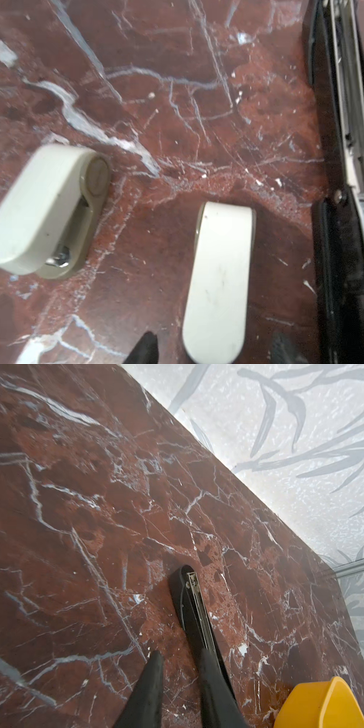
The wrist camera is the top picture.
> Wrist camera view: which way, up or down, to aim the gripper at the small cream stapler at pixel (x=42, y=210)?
up
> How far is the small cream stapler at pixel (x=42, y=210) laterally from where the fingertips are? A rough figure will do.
left: 3 inches
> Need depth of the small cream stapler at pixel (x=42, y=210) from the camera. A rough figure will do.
4 inches
